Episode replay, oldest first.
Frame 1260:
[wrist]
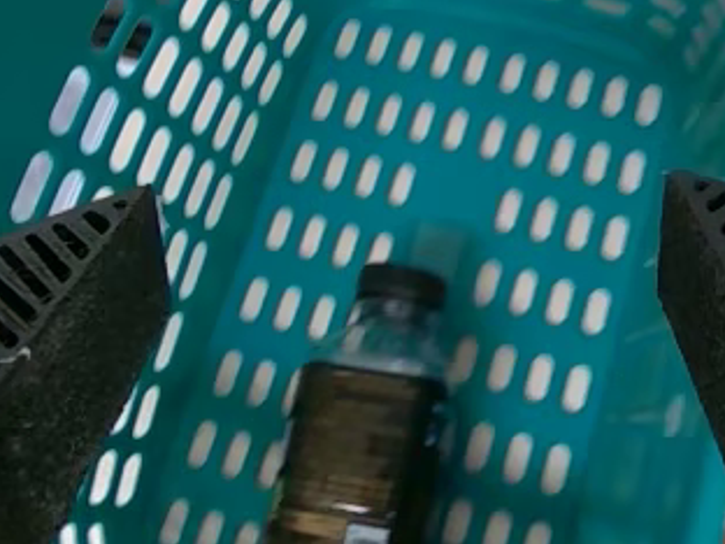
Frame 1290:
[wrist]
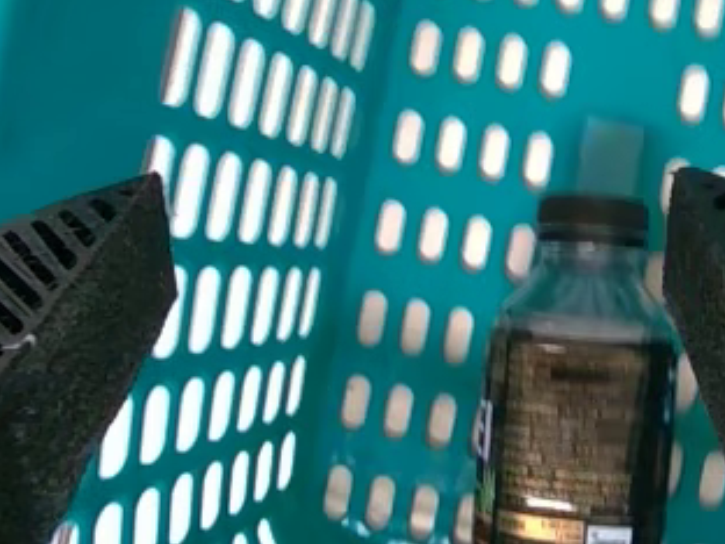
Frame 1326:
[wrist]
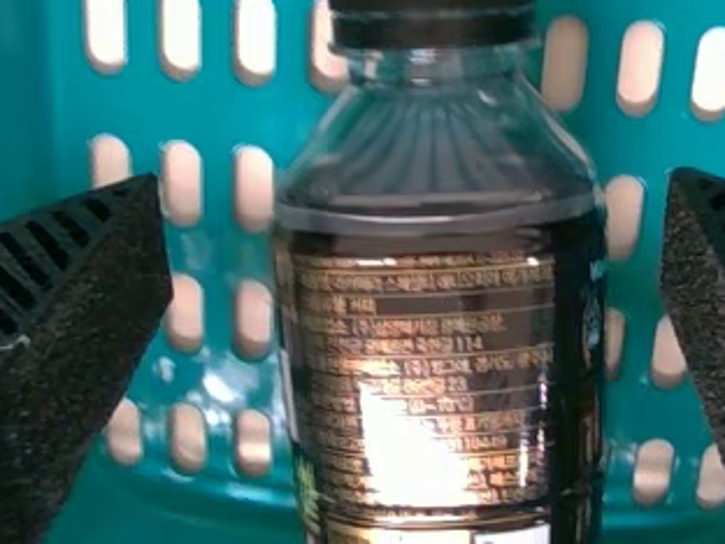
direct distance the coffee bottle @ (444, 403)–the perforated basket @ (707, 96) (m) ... 0.105
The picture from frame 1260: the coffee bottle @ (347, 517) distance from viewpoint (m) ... 0.367
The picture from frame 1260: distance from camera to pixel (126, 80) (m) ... 0.371
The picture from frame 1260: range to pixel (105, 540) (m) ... 0.437
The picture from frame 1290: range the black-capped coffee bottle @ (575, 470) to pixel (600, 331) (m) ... 0.046
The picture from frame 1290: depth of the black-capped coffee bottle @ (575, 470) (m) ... 0.298
